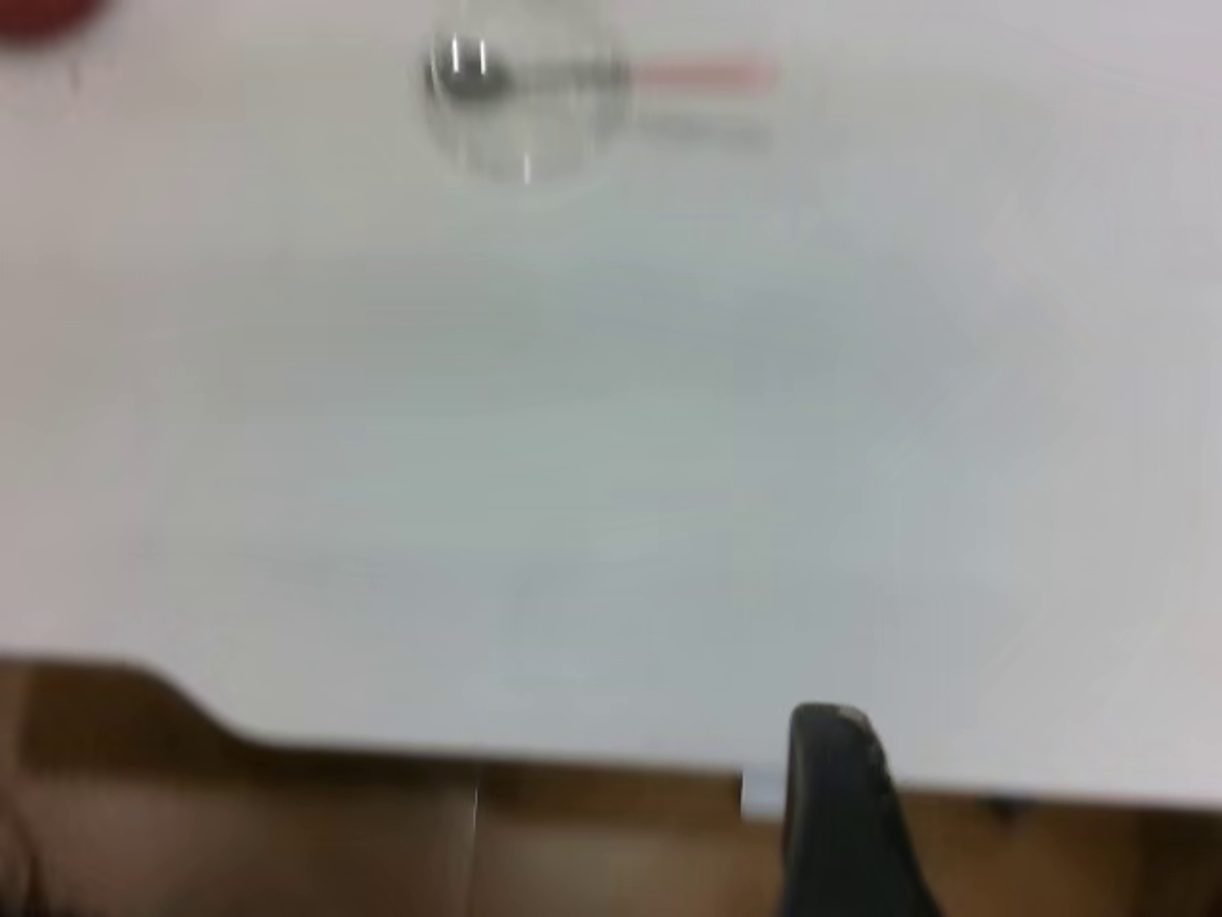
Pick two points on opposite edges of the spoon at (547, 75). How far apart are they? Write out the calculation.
Actual span ≈ 13.8 cm
Opposite edges: (426, 66), (748, 91)
Span in the image = √((748 − 426)² + (91 − 66)²) = 323 px
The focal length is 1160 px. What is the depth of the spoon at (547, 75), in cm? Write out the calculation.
Depth = focal length × actual span / span in the image = 1160 × 13.8 / 323 = 49.6 cm
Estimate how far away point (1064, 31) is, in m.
0.505
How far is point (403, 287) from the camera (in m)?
0.480
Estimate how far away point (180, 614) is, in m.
0.449
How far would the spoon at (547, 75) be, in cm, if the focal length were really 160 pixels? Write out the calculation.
Depth = focal length × actual span / span in the image = 160 × 13.8 / 323 = 6.8 cm
